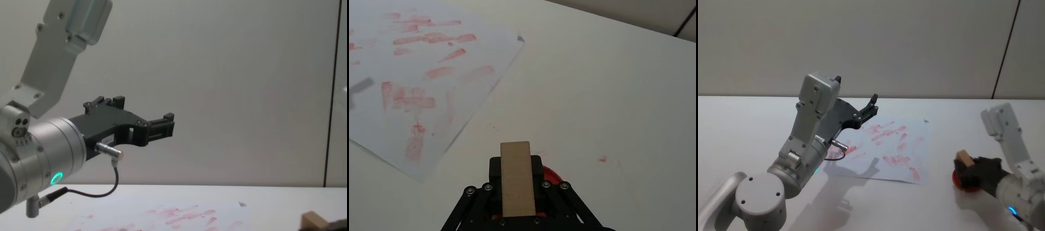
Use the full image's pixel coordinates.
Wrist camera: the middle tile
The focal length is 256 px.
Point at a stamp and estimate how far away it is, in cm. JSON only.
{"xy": [518, 179], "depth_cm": 14.3}
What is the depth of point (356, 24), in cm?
32.1
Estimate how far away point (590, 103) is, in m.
0.28
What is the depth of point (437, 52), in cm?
30.2
